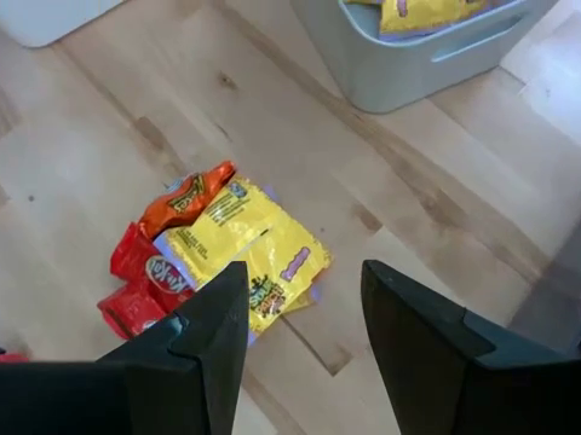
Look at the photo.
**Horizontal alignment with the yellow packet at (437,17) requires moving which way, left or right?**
right

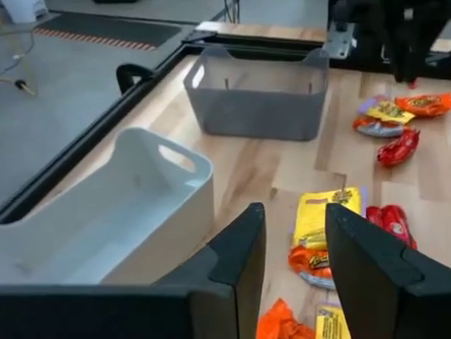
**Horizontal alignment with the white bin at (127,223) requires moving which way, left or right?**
left

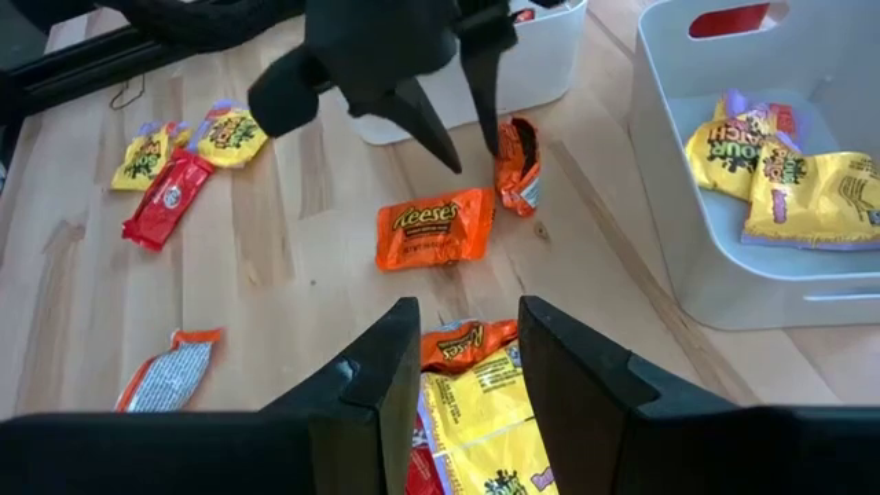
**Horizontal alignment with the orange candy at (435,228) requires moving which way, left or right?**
left

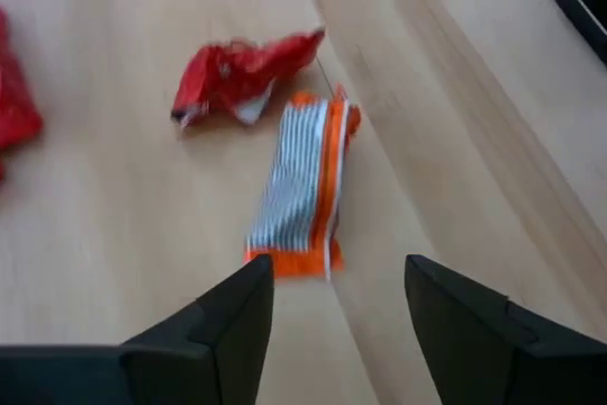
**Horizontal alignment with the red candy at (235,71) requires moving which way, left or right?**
left

